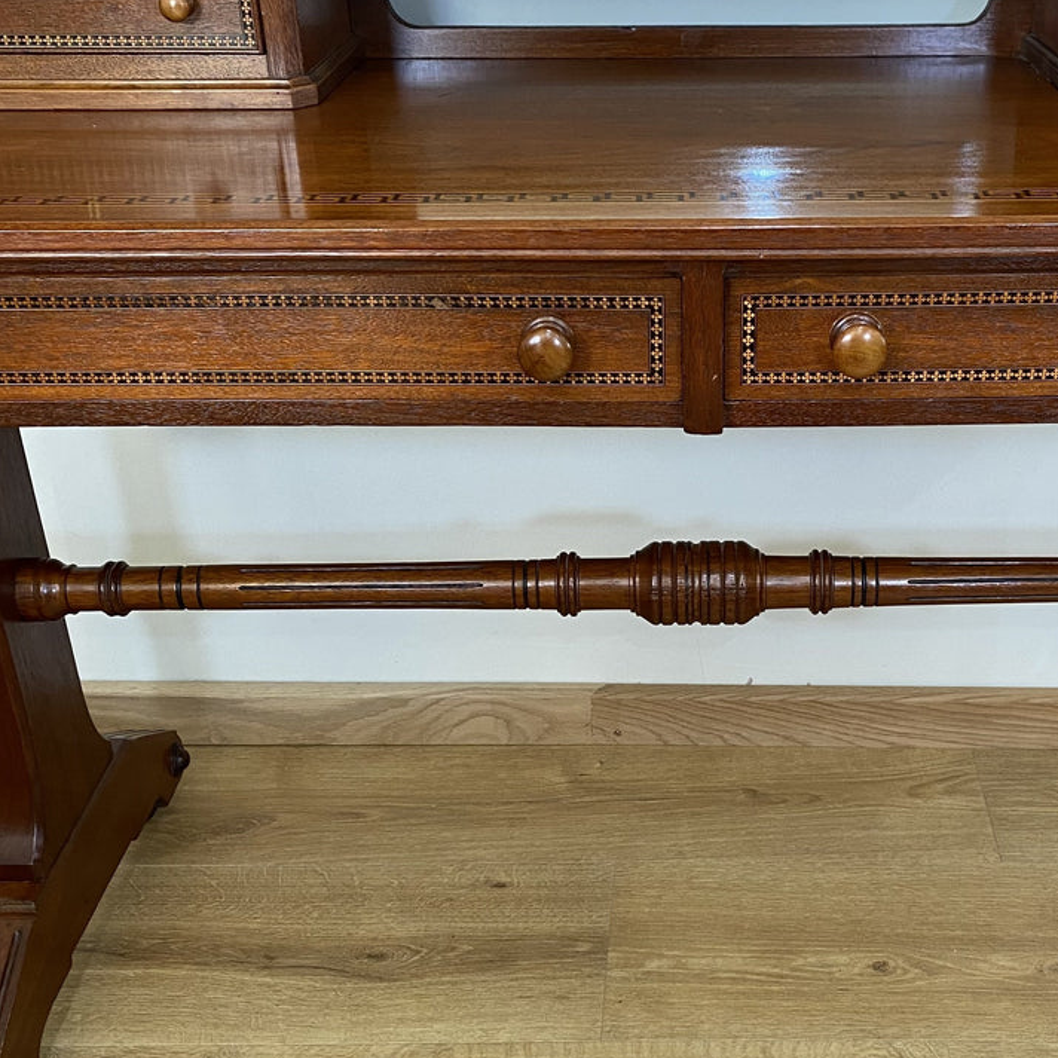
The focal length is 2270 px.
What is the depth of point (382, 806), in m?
1.691
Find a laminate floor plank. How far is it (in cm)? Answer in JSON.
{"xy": [569, 807], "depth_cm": 169.2}
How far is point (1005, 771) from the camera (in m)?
1.743
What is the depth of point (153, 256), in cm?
115.7
